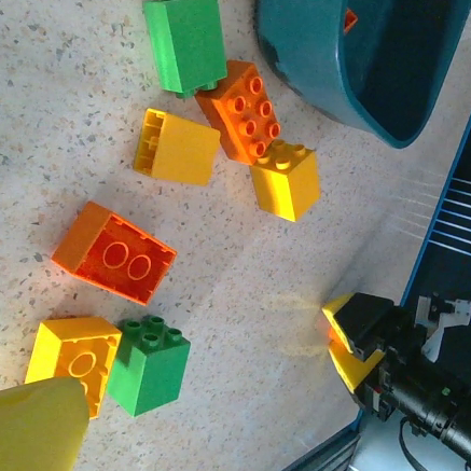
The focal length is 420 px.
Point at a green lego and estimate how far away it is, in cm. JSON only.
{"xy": [183, 23], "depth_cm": 18.6}
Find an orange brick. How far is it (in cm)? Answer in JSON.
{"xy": [238, 107], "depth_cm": 22.3}
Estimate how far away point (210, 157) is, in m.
0.227
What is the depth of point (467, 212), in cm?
68.1
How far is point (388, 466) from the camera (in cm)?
71.3
